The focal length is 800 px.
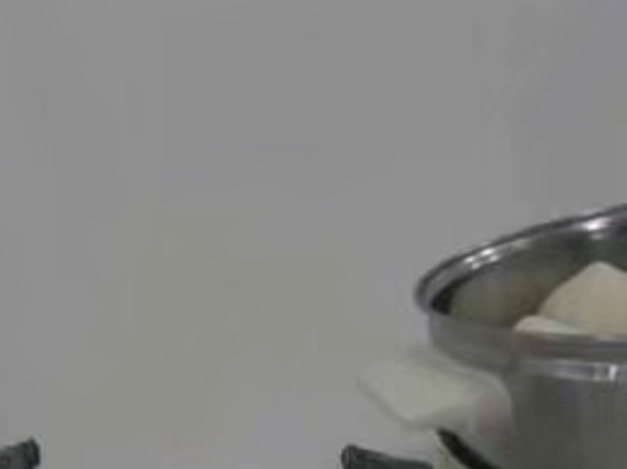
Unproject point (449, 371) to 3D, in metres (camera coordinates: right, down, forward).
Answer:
(0.058, 0.061, 0.367)

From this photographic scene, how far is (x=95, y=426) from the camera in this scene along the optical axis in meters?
0.699

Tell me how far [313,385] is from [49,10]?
0.405 meters

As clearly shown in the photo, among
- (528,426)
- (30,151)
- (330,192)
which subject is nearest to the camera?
(528,426)

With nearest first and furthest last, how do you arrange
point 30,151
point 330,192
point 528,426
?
1. point 528,426
2. point 30,151
3. point 330,192

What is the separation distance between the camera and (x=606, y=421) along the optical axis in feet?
1.020

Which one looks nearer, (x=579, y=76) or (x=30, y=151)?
(x=30, y=151)

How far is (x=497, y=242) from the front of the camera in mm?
513

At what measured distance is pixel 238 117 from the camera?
0.698m

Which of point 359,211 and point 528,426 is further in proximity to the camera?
point 359,211

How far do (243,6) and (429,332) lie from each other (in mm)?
396

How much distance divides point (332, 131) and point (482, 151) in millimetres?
133

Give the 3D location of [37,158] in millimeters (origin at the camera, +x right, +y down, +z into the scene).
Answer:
(-241, -67, 670)

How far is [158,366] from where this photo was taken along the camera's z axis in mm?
705

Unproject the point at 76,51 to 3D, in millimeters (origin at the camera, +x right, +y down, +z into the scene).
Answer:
(-205, -158, 669)

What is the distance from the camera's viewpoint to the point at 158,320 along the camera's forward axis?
70.1 cm

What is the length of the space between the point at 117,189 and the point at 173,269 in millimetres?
86

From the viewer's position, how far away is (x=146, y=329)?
70.0 cm

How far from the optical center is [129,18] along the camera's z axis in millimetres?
674

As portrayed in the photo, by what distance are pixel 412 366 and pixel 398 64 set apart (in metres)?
0.393

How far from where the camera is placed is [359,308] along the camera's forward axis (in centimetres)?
73.2

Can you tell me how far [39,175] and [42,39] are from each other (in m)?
0.116
